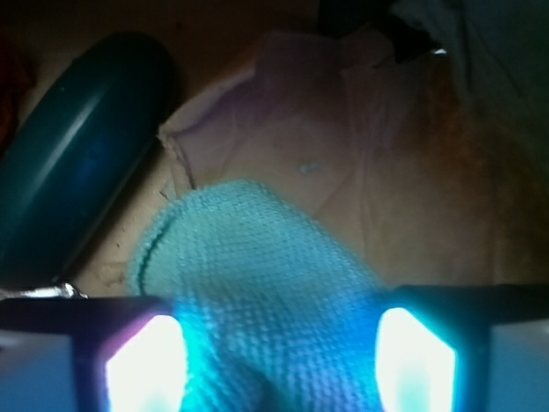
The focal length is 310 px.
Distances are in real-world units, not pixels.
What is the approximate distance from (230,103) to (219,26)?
0.031m

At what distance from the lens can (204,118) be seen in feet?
0.255

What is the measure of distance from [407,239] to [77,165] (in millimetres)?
87

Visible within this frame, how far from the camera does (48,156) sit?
2.39 inches

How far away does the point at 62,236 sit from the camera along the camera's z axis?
66 mm

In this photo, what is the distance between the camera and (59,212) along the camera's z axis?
0.064 m

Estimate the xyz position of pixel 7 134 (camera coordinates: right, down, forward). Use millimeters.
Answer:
(-75, -20, 78)

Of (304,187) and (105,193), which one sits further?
(304,187)

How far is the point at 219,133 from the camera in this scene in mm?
85

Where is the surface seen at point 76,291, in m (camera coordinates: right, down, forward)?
(-0.055, 0.024, 0.081)

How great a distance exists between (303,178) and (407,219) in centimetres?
3.2

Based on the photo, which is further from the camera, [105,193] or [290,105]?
[290,105]

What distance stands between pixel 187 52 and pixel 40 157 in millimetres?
52

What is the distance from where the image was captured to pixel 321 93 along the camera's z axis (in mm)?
91

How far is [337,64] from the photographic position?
91 mm

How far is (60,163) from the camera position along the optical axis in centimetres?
6.2

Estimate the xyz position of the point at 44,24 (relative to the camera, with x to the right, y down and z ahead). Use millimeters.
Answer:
(-70, -55, 83)

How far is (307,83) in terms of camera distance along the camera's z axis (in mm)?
90

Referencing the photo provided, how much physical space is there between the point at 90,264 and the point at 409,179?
93mm

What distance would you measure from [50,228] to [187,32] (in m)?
0.068
